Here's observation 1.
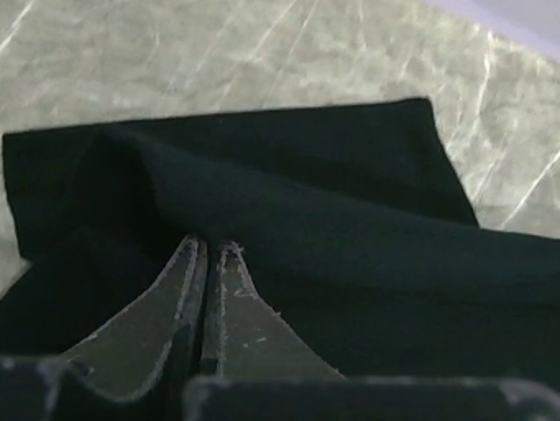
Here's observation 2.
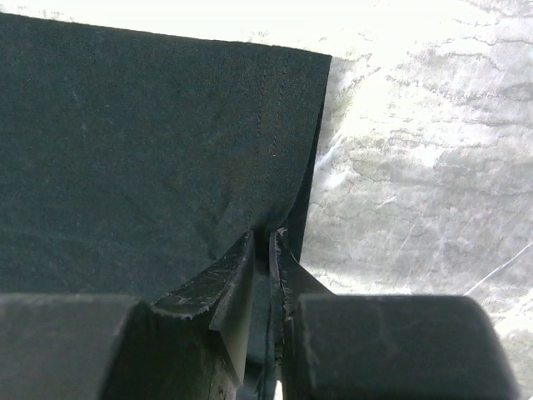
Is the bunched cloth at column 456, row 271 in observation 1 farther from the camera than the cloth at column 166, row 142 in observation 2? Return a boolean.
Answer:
true
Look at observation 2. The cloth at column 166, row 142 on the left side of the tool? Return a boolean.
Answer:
true
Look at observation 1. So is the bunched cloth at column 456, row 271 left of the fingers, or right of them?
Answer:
right
